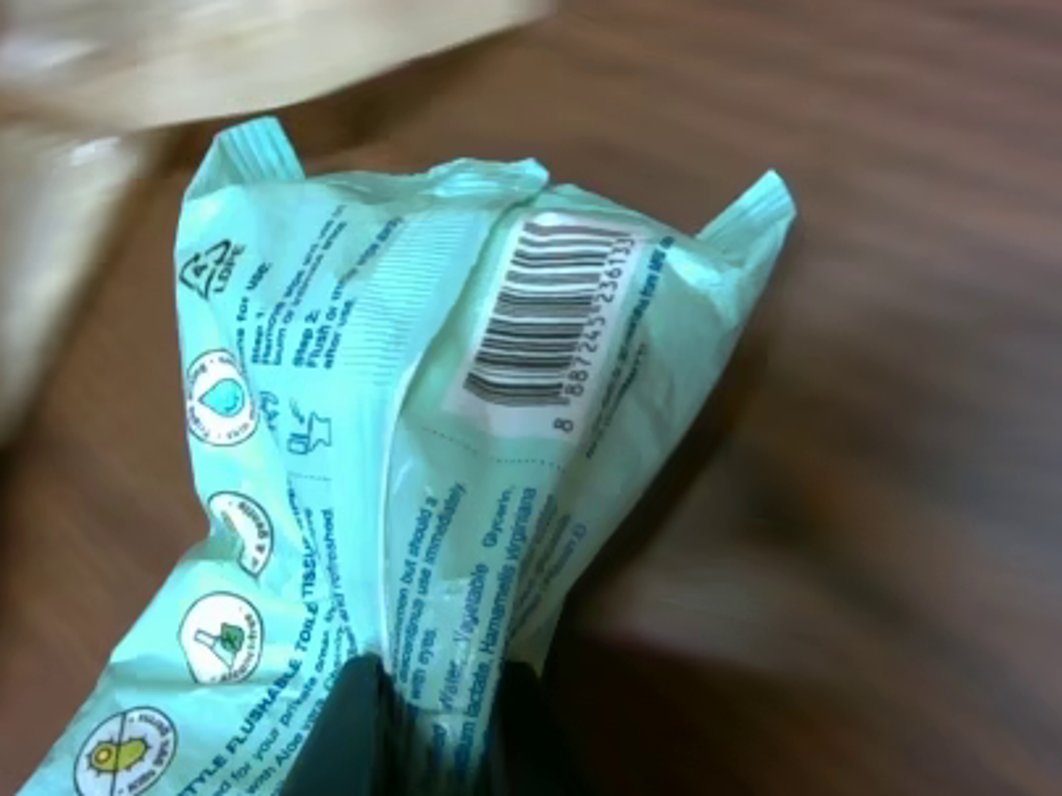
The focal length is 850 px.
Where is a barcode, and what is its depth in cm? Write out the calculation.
Pixel: (553, 316)
Opposite edges: (491, 302), (607, 343)
Size in the image = sqrt((607 - 491)^2 + (343 - 302)^2) = 123 px
Physical size ≈ 1.3 cm
Distance = focal length * physical size / size in the image = 850 * 1.3 / 123 = 9.0 cm
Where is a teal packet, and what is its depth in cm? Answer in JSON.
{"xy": [458, 329], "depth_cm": 9.1}
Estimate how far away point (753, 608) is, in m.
0.108
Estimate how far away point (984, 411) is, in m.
0.102
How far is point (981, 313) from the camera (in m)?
0.103
